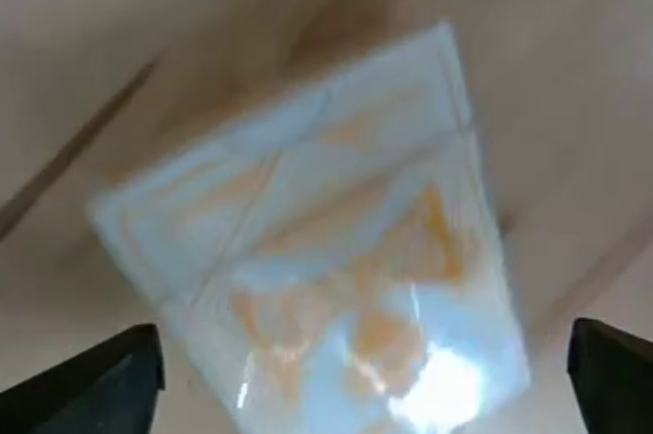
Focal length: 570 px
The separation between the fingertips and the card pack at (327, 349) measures 9 millimeters.
